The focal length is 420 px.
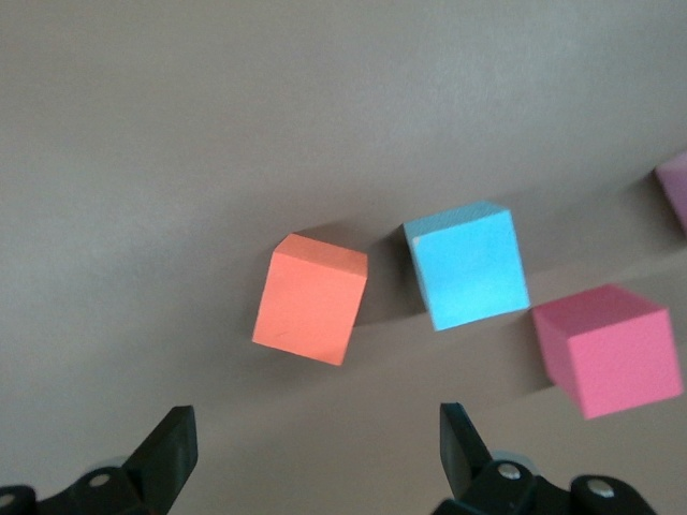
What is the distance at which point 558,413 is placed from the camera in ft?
1.079

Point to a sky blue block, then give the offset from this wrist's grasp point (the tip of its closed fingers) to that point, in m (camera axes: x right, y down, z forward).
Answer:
(469, 265), offset (0.084, -0.056, 0.082)

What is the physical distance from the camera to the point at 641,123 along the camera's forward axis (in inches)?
10.86

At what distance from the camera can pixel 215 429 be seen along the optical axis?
13.68 inches

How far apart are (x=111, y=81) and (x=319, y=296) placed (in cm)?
21.0

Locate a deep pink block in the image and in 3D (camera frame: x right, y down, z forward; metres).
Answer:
(609, 348), at (0.161, 0.055, 0.252)

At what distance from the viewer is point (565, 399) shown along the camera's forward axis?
0.326m

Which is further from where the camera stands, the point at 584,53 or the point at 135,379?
the point at 135,379

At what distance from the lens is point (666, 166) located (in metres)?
0.274

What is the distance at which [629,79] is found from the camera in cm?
27.0

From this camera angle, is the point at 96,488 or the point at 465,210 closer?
the point at 96,488

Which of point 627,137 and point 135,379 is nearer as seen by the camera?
point 627,137

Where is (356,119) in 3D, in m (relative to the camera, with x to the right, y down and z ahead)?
(0.007, -0.096, 0.284)

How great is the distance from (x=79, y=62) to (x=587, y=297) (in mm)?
391

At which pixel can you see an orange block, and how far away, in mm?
(312, 299), 254 mm

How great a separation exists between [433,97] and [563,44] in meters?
0.088

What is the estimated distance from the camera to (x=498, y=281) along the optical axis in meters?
0.246

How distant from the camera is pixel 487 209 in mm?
257

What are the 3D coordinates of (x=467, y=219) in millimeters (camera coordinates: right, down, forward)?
(73, -24, 248)

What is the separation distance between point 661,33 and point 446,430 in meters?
0.289
